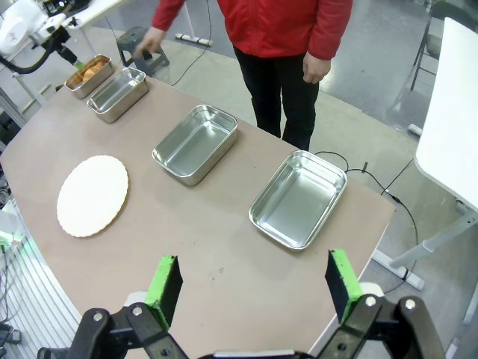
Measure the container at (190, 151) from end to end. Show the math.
Physical size ~ 18.9 cm
Opposite edges: (170, 172), (224, 112)
Apparent size = sqrt((224 - 170)**2 + (172 - 112)**2) = 81 px
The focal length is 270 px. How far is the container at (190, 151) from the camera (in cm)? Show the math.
Depth = focal length * physical size / apparent size = 270 * 18.9 / 81 = 63.0 cm
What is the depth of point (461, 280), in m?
1.101
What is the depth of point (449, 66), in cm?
71.7
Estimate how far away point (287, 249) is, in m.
0.500
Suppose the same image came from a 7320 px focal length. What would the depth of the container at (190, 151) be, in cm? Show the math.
Depth = focal length * physical size / apparent size = 7320 * 18.9 / 81 = 1708.0 cm
